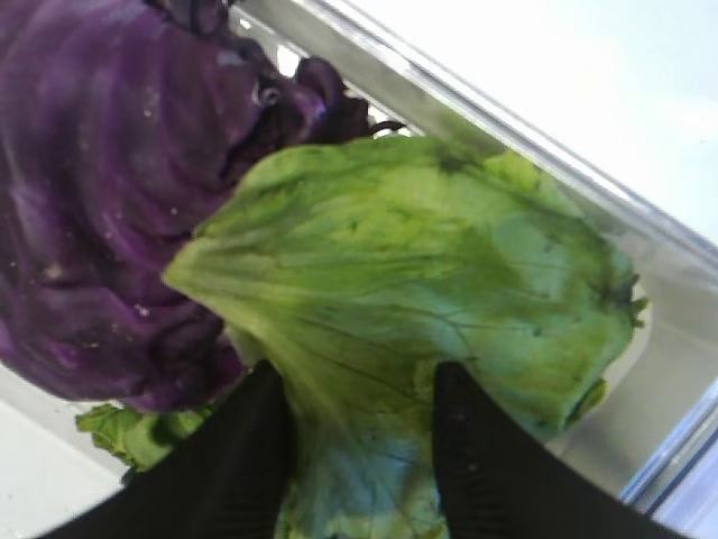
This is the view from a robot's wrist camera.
From the lettuce at (415,304) to the cabbage at (107,191) it is 7cm.
The distance separating the point at (511,149) and the point at (659,55) is roughly 7cm.
Checking the point at (221,112) against the point at (696,47), the one with less depth is the point at (221,112).
The camera depth at the point at (533,480) is 7cm.
Of the point at (45,500) and the cabbage at (107,191), the more distant from the viewpoint is the point at (45,500).
The Euclidean distance from the point at (199,85) to the point at (696,47) measures 12cm.
In this photo, of the point at (659,55) and the lettuce at (415,304), the more distant one is the point at (659,55).
